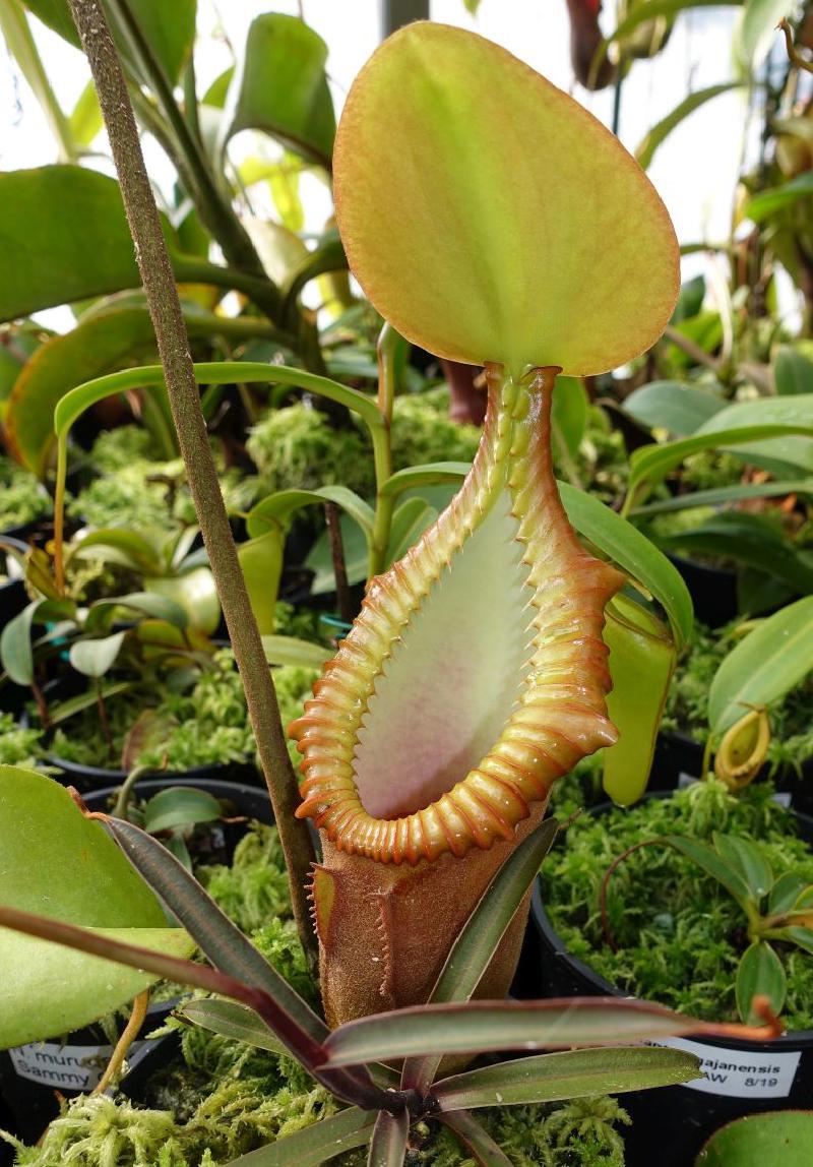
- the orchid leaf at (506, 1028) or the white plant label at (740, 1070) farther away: the white plant label
